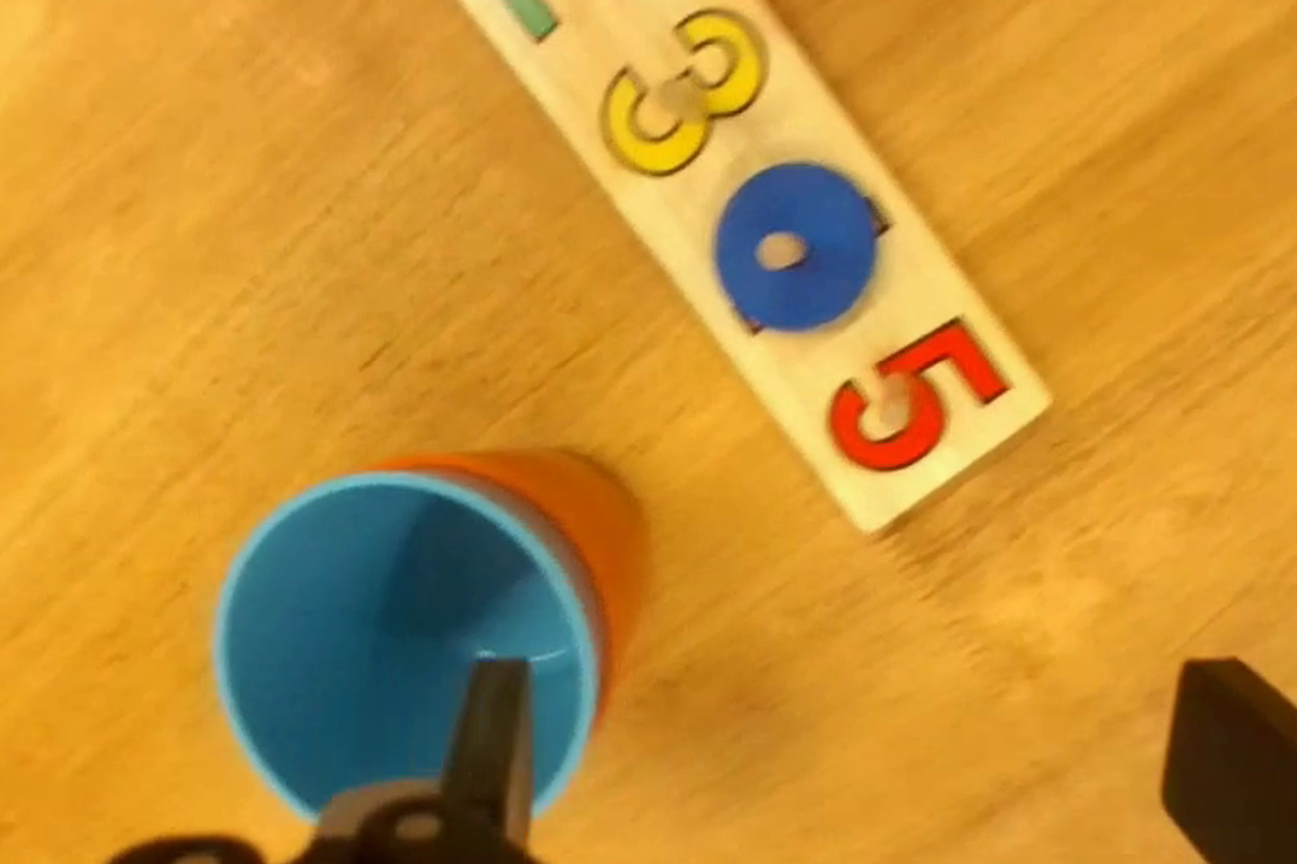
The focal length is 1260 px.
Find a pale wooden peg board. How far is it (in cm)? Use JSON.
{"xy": [621, 7], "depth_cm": 29.3}
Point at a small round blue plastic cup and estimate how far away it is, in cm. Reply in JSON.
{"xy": [408, 577], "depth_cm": 33.6}
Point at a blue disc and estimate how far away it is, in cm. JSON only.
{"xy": [796, 201], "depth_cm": 28.7}
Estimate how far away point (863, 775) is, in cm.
33.9
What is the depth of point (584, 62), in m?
0.297
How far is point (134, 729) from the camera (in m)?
0.381
